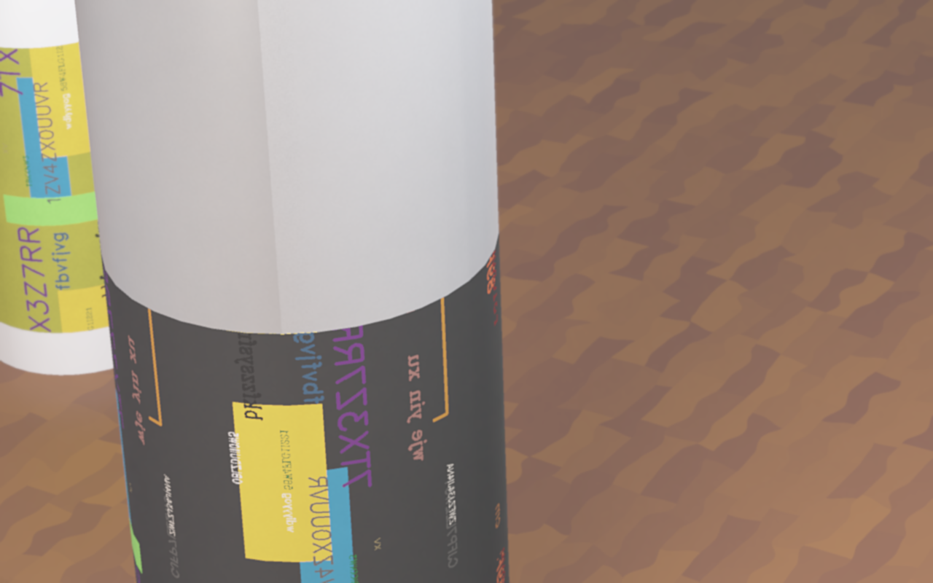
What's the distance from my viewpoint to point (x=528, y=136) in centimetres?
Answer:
Point (x=528, y=136) sits about 101.9 centimetres away.
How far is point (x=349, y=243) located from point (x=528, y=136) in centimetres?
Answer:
It comes to 44.7 centimetres.
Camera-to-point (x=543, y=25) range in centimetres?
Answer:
Looks like 110.6 centimetres.
